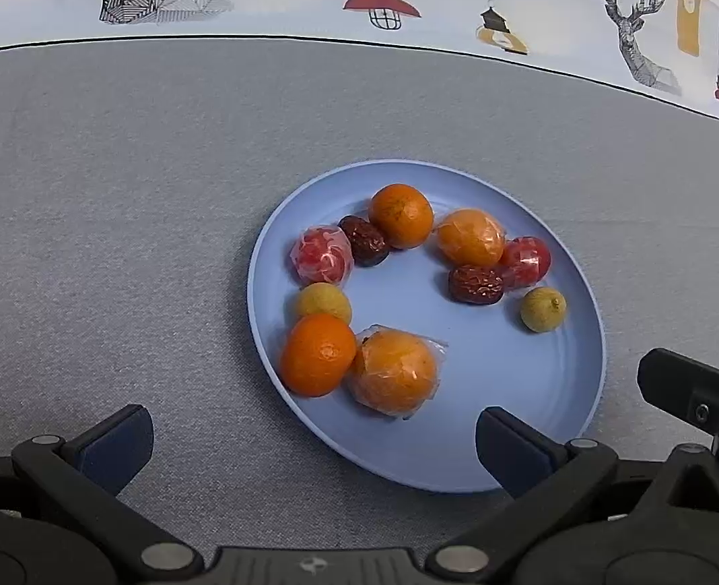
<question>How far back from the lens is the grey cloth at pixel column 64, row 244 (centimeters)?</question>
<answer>25.2 centimeters</answer>
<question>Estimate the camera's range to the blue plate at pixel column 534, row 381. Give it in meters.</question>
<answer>0.272 meters</answer>
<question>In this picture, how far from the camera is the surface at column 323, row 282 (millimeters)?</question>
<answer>260 millimeters</answer>
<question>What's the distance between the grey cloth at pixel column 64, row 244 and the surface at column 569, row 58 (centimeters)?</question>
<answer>56.9 centimeters</answer>
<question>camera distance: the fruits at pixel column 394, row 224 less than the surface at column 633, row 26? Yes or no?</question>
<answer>yes</answer>
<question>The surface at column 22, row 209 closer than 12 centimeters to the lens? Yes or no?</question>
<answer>no</answer>
